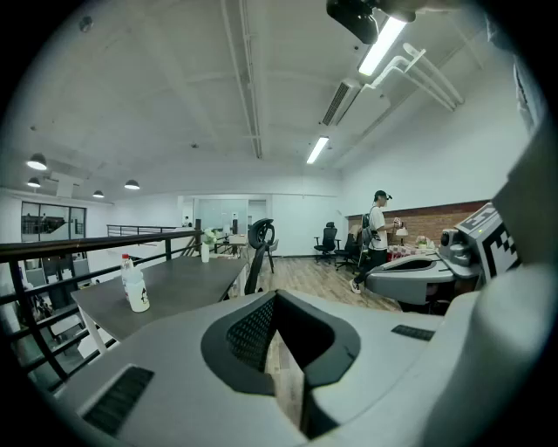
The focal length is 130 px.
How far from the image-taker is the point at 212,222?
523.3 cm

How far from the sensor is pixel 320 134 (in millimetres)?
2693

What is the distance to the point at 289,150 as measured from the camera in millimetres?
3737

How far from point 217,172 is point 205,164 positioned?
1.803 feet

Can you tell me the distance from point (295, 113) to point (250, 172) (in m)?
2.28

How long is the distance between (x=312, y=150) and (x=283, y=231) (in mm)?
2519

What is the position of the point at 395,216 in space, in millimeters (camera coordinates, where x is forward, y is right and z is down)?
(2200, 2434, -149)

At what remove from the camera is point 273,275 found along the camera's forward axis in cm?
273.6

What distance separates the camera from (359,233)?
3.16 meters

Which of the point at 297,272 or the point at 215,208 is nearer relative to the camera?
the point at 297,272

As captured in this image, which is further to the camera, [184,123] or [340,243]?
[340,243]

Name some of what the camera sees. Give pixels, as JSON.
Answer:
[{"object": "person", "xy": [377, 230]}]

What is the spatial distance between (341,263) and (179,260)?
11.210 feet

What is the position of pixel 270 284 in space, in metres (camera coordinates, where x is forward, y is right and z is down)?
(2.298, -0.146, 1.132)

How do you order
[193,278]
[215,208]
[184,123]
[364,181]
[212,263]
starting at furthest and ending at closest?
[215,208] > [364,181] > [184,123] > [212,263] > [193,278]

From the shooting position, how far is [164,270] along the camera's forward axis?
807 mm

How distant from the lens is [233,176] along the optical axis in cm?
402.1

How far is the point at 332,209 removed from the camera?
422.1cm
